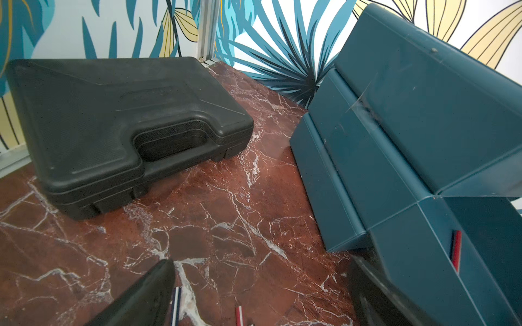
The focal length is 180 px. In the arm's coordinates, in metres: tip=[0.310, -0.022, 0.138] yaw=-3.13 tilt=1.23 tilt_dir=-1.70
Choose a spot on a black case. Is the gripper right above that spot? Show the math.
Black case: at (122, 121)
Going straight down, the gripper lands at: (212, 301)
Offset right in the picture ≈ -0.133 m
Offset up in the picture ≈ 0.138 m
Picture right, in the arm's axes = (cos(yaw), sin(yaw)) = (cos(-3.13), sin(-3.13)) = (-1.000, -0.012)
Picture up, in the arm's axes = (-sin(yaw), cos(yaw)) = (0.012, -1.000)
Move = offset right × picture right + offset up × picture up = -0.133 × (-1.000, -0.012) + 0.138 × (0.012, -1.000) = (0.135, -0.136) m
New position = tip + move = (0.310, -0.022) + (0.135, -0.136) = (0.445, -0.158) m
Length of the move = √(0.135² + (-0.136)²) = 0.192 m
Lined up (within 0.02 m)? 0.192 ≥ 0.02, so no
